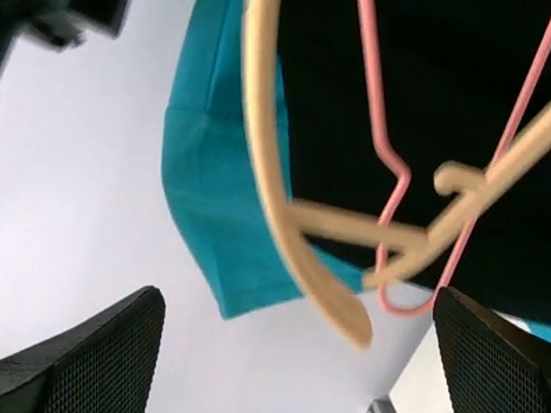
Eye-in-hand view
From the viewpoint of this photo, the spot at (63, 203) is 0.58 m away.
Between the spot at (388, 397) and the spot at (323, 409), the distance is 0.10 m.
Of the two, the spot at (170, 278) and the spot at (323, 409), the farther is the spot at (323, 409).
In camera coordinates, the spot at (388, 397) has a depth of 0.78 m.
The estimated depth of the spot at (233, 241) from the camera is 0.36 m.
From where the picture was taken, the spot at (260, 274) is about 0.37 m away.
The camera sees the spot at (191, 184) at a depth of 0.35 m.
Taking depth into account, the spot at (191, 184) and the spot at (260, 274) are 0.08 m apart.
